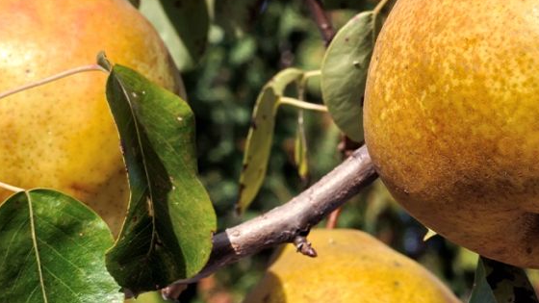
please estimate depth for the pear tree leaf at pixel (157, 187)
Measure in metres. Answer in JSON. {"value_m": 0.412}
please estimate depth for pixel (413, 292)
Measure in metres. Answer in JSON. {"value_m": 0.513}
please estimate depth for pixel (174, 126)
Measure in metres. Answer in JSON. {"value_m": 0.413}
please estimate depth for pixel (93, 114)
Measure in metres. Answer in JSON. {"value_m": 0.429}
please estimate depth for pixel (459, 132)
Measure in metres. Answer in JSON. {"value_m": 0.371}
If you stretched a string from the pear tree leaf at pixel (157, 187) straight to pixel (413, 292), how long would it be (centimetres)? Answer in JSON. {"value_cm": 12.3}
